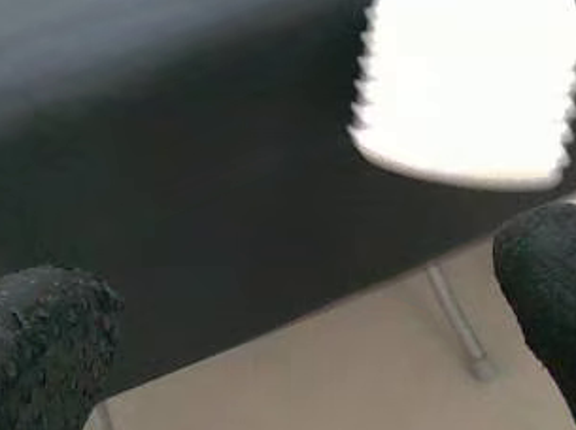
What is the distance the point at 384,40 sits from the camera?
210 millimetres

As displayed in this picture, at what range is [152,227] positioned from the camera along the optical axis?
0.773ft

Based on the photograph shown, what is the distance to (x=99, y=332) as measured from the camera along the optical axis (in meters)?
0.10

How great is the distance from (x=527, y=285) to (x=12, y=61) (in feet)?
0.51

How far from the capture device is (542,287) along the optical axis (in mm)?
90

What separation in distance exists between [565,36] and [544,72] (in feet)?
0.03

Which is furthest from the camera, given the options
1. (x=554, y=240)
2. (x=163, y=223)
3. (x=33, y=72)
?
(x=163, y=223)

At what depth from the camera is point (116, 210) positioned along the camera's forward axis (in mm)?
226

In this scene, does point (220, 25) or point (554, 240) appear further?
point (220, 25)

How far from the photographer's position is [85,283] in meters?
0.10

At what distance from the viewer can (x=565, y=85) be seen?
204mm

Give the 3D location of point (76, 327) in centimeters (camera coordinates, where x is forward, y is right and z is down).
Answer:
(8.9, -2.4, 1.3)

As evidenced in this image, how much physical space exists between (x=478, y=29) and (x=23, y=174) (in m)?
0.12

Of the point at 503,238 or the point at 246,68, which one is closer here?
the point at 503,238

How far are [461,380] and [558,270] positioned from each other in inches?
34.57

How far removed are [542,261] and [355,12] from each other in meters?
0.14

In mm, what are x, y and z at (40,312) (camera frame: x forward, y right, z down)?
(82, -26, 10)

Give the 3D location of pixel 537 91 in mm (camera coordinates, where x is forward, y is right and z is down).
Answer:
(202, 65, -32)

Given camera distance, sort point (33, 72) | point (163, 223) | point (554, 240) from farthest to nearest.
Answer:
point (163, 223), point (33, 72), point (554, 240)

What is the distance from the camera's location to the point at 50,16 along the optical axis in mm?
210

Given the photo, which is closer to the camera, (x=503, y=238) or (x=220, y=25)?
(x=503, y=238)

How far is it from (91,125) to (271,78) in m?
0.05

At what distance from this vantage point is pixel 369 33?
8.78 inches
